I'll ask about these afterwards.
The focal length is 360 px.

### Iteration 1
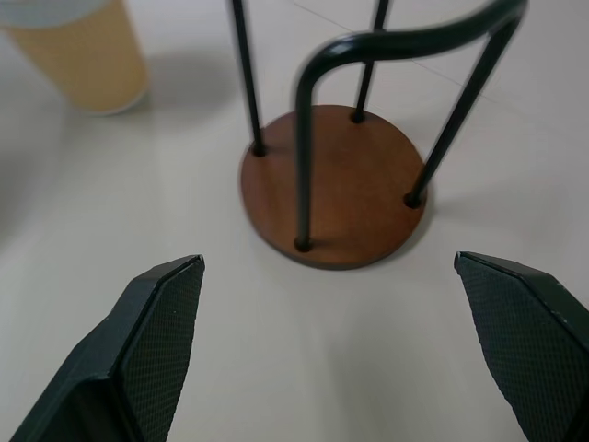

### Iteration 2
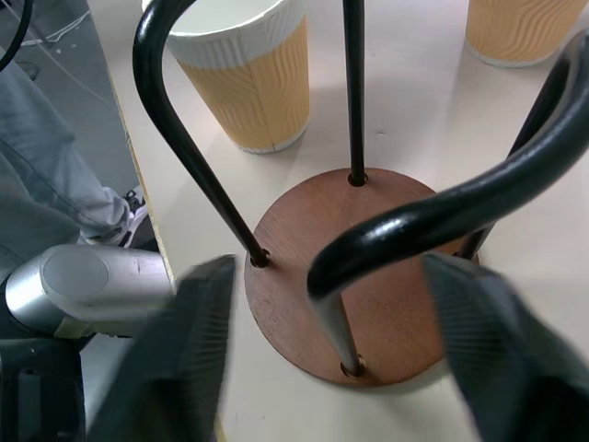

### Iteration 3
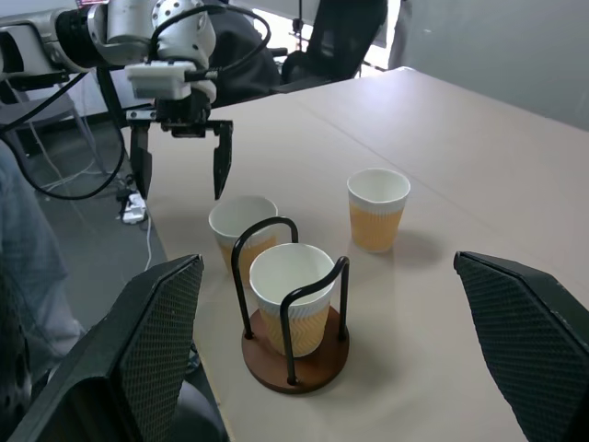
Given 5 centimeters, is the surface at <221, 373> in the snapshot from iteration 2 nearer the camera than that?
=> No

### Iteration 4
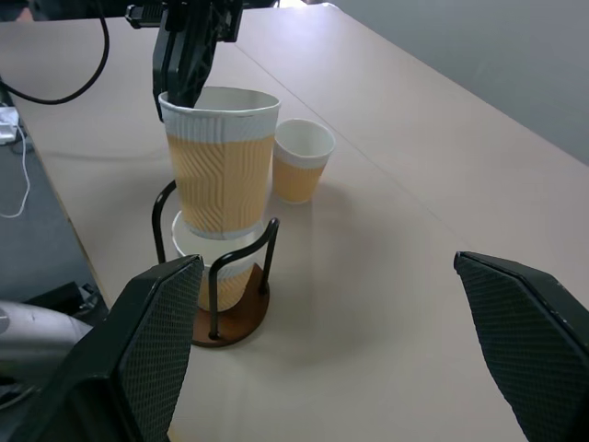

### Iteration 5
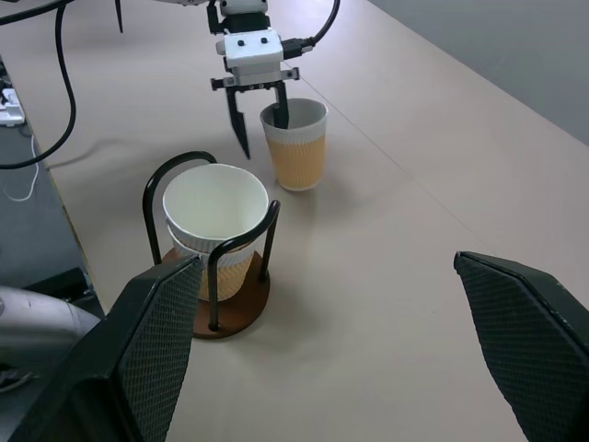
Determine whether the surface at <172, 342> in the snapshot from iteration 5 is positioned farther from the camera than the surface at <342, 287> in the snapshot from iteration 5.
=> No
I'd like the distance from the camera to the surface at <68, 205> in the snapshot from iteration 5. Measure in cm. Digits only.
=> 37.1
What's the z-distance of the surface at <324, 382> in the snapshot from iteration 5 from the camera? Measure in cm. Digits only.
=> 30.2
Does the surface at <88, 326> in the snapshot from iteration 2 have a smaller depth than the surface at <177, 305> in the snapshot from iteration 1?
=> No
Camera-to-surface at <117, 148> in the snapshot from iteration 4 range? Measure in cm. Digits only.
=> 45.9
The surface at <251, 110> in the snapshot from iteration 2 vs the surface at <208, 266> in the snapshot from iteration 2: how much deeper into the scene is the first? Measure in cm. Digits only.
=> 9.1
